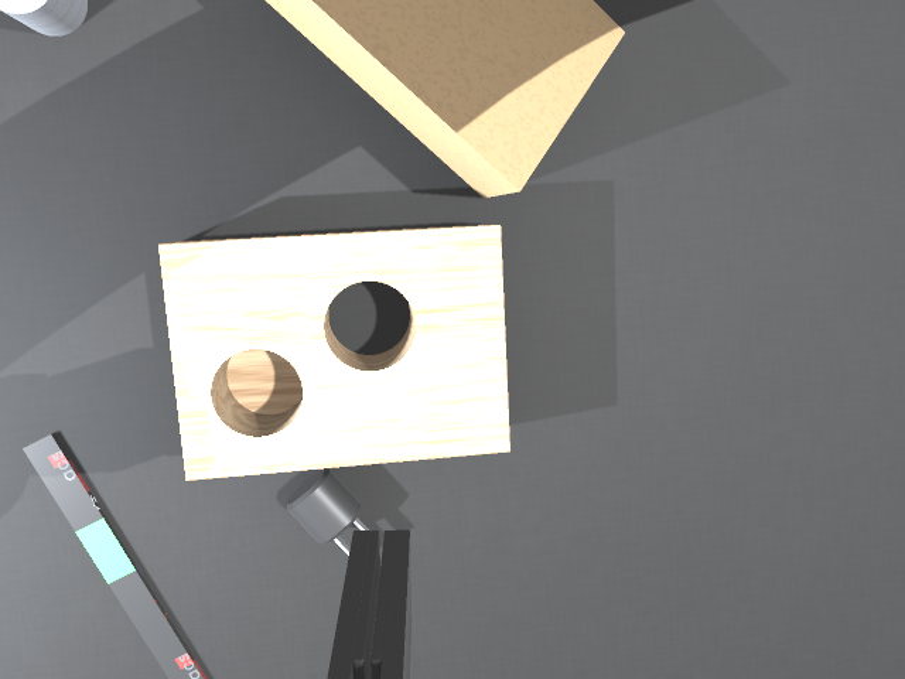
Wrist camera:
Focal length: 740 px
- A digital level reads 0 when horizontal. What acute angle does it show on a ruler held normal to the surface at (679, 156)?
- 90°
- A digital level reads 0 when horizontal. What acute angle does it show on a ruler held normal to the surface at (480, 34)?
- 50°
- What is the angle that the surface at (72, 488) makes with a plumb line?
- 89°
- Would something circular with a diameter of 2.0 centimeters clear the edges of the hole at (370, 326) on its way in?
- yep
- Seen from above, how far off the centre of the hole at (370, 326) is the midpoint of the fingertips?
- 2.3 centimeters
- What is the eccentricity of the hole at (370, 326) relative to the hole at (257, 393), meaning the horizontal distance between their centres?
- 5.6 centimeters
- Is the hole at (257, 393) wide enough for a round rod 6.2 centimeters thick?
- nope
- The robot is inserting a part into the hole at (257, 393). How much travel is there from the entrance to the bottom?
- 3.8 centimeters
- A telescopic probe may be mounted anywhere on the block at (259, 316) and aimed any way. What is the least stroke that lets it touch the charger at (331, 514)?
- 1.1 centimeters
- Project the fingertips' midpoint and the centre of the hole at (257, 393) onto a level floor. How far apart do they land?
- 4.9 centimeters
